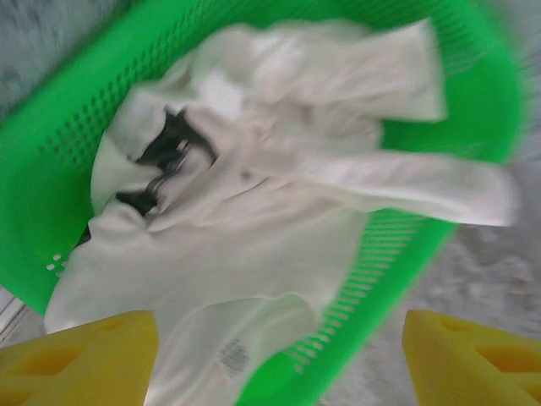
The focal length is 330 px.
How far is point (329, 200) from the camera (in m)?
0.302
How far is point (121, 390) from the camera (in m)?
0.075
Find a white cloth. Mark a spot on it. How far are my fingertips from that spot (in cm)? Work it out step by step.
Where the fingertips would meet: at (279, 328), depth ≈ 9.3 cm
White cloth: at (239, 254), depth ≈ 28.0 cm
Ahead = object depth − fingertip depth = 28.0 − 9.3 = 18.7 cm
Right of the fingertips ≈ -3.1 cm
Down from the fingertips ≈ 0.8 cm
Total distance = √(ahead² + right² + down²) = √(18.7² + (-3.1)² + 0.8²) = 19.0 cm
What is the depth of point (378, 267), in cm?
26.3
